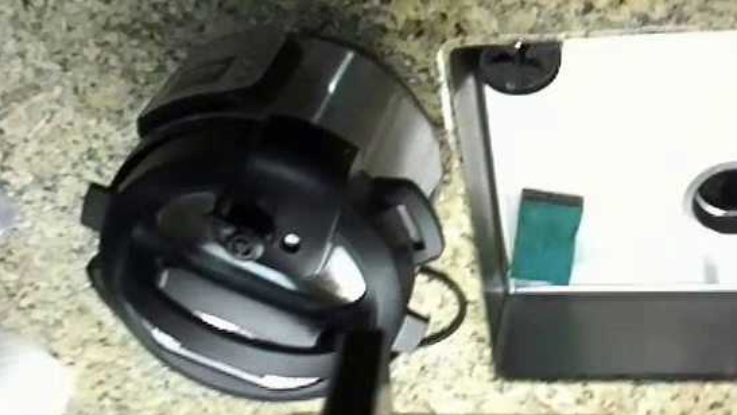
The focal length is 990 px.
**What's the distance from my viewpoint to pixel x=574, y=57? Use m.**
0.950 metres

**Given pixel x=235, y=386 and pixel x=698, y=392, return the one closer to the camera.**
Pixel x=235, y=386

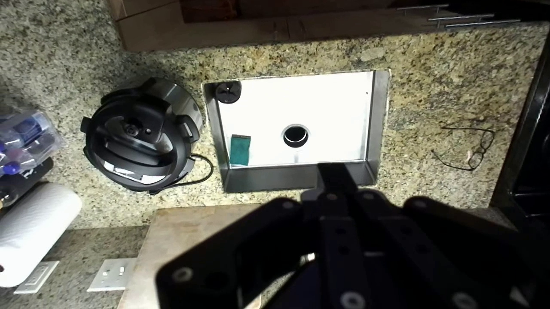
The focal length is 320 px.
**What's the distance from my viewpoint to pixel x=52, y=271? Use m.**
0.921 metres

